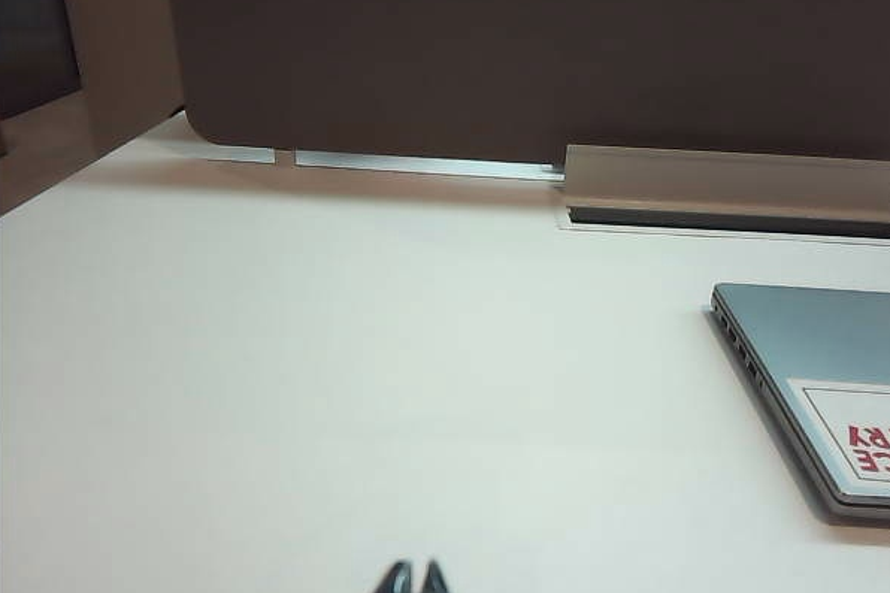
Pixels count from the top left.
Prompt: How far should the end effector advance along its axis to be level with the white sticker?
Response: 223 mm

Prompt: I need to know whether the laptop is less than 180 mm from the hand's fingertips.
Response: no

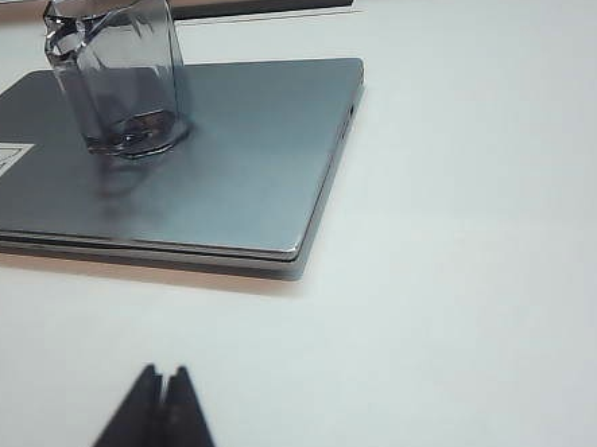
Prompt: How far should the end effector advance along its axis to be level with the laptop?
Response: 221 mm

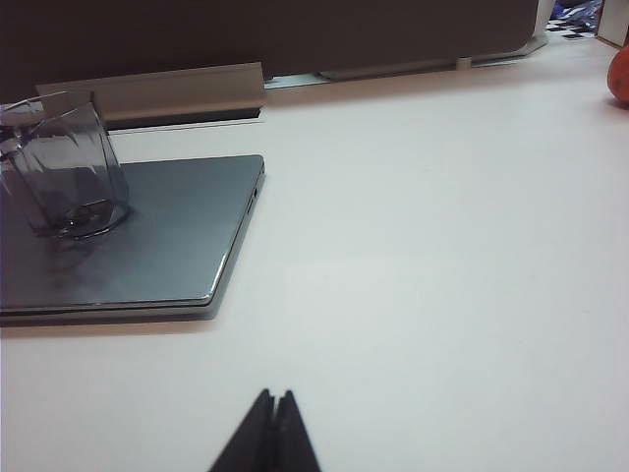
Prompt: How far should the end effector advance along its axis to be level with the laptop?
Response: 206 mm

